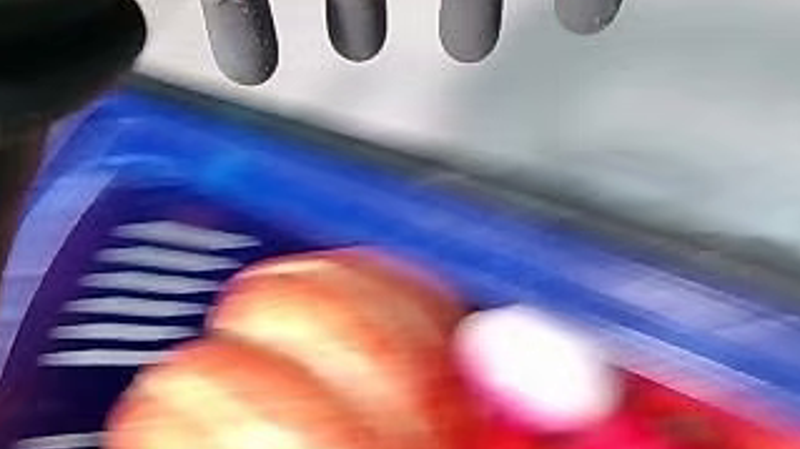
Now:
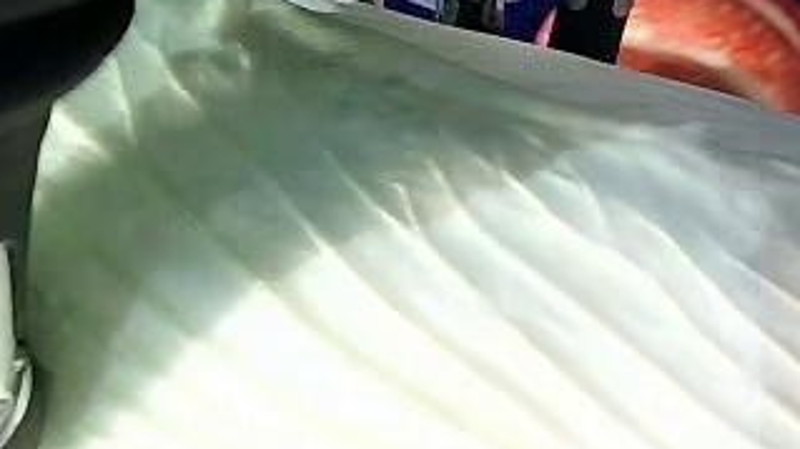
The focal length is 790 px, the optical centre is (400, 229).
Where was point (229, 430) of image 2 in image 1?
out of view
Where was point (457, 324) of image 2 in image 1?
out of view
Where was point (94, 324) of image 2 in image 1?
out of view
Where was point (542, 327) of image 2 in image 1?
out of view
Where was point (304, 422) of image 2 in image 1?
out of view
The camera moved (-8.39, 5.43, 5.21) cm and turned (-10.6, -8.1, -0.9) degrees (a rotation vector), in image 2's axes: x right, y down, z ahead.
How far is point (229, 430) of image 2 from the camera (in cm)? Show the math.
In image 1: out of view, so can't triangulate
Depth by eye: about 9.5 cm
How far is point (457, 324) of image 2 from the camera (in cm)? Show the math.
In image 1: out of view, so can't triangulate
Depth by eye: about 9.2 cm
